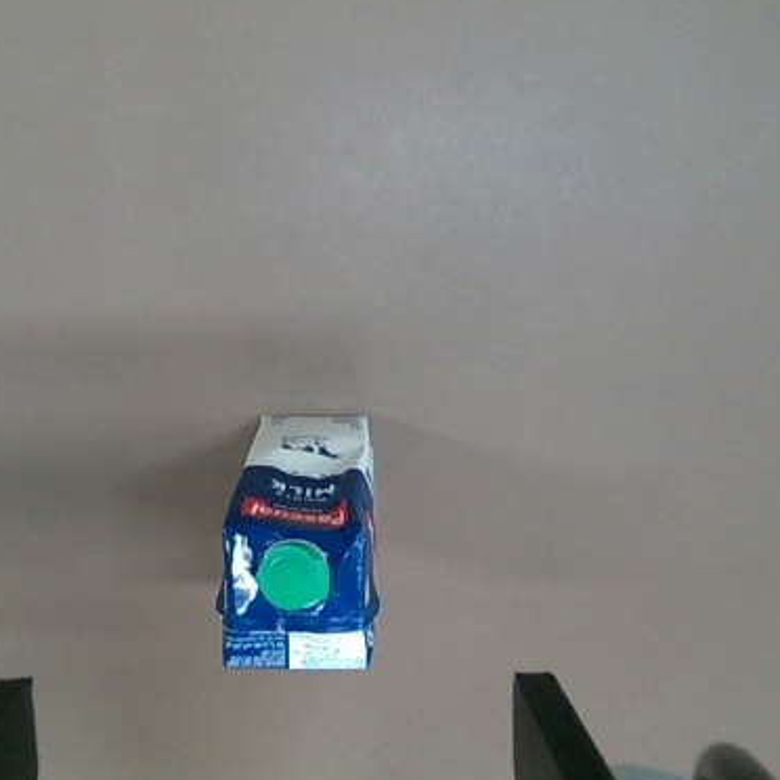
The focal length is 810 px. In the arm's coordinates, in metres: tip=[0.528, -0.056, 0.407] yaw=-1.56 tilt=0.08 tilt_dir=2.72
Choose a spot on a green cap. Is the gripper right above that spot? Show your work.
Green cap: at (292, 577)
Spot straight below the gripper: (325, 371)
Offset right in the picture ≈ -0.011 m
Offset up in the picture ≈ -0.065 m
Picture right, in the arm's axes = (cos(yaw), sin(yaw)) = (cos(-1.56), sin(-1.56)) = (0.011, -1.000)
Picture up, in the arm's axes = (-sin(yaw), cos(yaw)) = (1.000, 0.011)
Move = offset right * picture right + offset up * picture up = -0.011 * (0.011, -1.000) + (-0.065) * (1.000, 0.011) = (-0.065, 0.010) m
Goal = tip + move = (0.528, -0.056) + (-0.065, 0.010) = (0.463, -0.046) m
Length of the move = sqrt((-0.065)^2 + 0.010^2) = 0.066 m
Lined up (within 0.02 m)? 0.066 >= 0.02, so no
